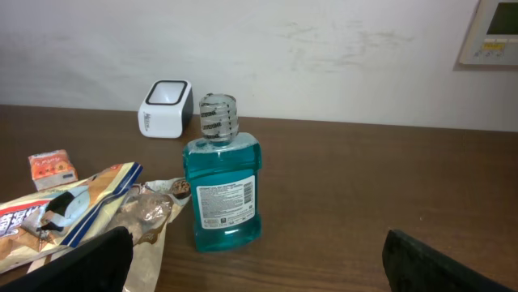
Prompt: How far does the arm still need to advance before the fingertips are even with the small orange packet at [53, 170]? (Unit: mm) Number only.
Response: 261

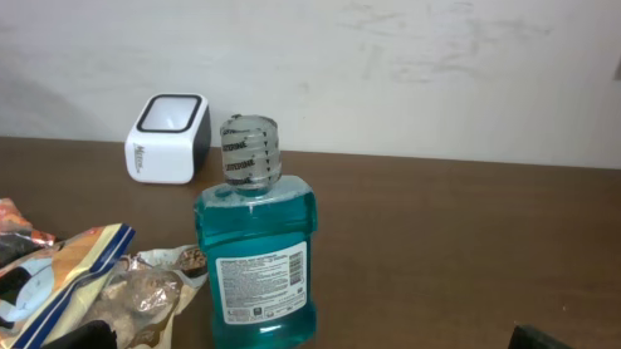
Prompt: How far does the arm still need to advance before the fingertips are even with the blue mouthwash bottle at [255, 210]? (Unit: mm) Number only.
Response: 141

